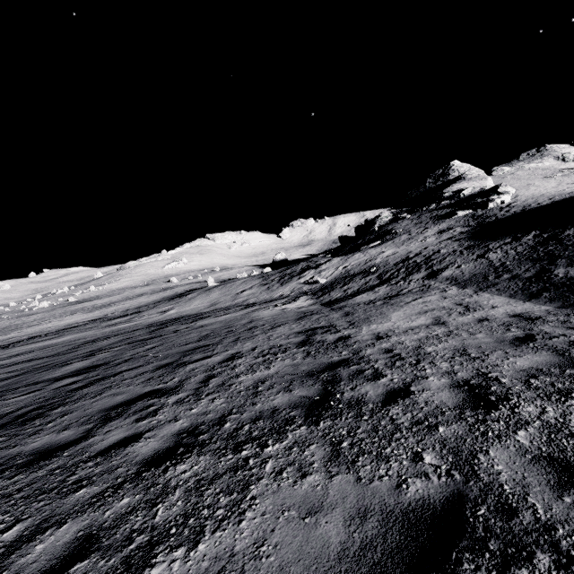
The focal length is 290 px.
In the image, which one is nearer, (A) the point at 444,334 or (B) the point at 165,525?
(B) the point at 165,525

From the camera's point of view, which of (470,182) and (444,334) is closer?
(444,334)

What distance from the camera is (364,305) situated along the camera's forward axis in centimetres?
1348

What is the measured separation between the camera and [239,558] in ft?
6.89

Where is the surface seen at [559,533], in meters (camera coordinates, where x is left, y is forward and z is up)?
(-1.78, 1.88, -1.61)

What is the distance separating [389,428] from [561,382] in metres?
2.60

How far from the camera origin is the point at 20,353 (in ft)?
63.6

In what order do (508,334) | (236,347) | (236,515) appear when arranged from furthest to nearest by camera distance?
(236,347) → (508,334) → (236,515)

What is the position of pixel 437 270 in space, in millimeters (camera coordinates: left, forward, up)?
(-9168, 17516, 1013)

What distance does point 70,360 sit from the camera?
41.4ft

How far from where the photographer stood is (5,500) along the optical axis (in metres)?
3.33

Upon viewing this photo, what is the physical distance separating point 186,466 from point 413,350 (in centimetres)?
498

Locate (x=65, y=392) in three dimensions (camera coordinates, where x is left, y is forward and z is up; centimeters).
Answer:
(592, 765, -281)

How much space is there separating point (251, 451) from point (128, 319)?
30779 millimetres

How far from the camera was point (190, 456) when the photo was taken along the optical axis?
3.58 metres

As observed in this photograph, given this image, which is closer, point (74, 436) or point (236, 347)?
point (74, 436)

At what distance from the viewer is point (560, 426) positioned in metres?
2.96

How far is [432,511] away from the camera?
2205 mm

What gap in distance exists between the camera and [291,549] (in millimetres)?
2100

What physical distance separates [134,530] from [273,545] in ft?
4.36

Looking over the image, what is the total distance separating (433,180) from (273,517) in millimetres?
76416

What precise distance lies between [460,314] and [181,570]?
385 inches

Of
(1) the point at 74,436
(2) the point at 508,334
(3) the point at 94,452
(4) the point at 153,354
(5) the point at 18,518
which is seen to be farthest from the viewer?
(4) the point at 153,354
